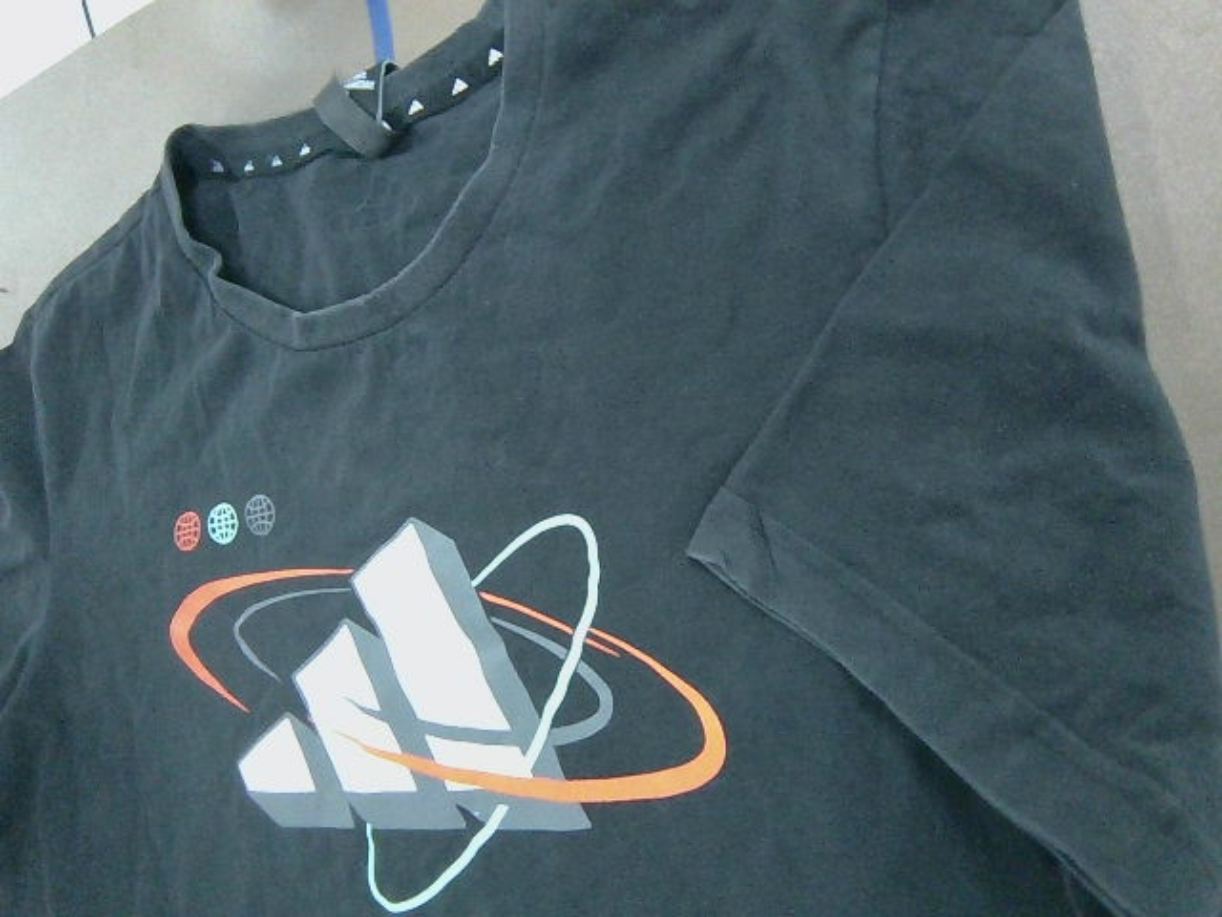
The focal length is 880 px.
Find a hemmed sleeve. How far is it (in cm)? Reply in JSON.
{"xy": [961, 501], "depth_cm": 24.1}
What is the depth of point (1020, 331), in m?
0.24
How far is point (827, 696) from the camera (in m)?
0.26
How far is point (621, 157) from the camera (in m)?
0.31
